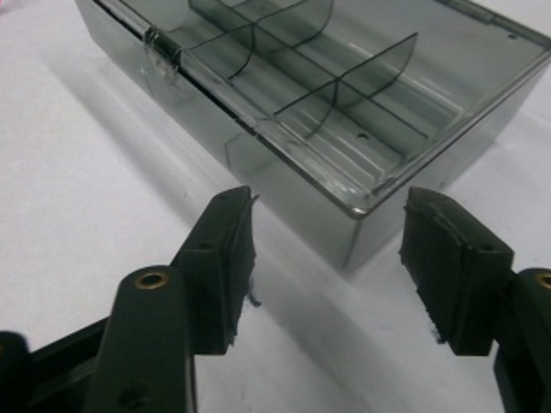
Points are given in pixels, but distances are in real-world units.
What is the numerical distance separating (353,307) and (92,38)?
8.37 inches

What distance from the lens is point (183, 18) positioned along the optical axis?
0.761ft

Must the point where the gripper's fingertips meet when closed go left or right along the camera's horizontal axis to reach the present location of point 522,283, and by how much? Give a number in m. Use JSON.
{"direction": "right", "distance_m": 0.028}

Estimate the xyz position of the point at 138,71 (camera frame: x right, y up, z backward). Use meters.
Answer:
(-0.061, 0.060, -0.171)

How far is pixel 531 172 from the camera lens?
0.543 ft

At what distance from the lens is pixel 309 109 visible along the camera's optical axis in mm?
187

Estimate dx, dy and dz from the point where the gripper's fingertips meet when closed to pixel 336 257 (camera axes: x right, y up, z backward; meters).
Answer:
(0.005, -0.011, -0.015)

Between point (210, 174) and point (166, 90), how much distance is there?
39 mm

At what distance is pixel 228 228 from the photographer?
8.0cm

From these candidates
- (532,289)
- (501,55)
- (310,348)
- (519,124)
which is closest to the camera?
(532,289)

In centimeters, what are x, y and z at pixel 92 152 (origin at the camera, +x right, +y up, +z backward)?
(-8.2, 2.4, -17.3)

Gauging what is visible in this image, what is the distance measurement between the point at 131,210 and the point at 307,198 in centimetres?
7.8

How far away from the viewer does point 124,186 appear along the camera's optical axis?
16.1 centimetres

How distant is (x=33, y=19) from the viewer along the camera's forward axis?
0.236 metres

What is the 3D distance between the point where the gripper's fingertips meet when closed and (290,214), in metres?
0.027

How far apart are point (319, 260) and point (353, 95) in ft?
0.323

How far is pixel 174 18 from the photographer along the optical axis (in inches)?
9.12

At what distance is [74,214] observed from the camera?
0.154m

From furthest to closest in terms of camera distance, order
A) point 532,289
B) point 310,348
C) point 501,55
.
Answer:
1. point 501,55
2. point 310,348
3. point 532,289

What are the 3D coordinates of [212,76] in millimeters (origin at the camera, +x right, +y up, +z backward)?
(-21, 44, -127)

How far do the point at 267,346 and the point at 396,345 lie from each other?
43 mm

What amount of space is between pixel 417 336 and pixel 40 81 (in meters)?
0.217

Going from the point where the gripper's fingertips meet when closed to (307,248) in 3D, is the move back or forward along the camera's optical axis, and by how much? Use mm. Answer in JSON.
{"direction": "forward", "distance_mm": 32}

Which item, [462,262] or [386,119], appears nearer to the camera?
[462,262]

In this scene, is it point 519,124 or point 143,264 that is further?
point 519,124

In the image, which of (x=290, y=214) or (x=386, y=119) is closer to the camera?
(x=290, y=214)

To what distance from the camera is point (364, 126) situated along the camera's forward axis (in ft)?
0.598
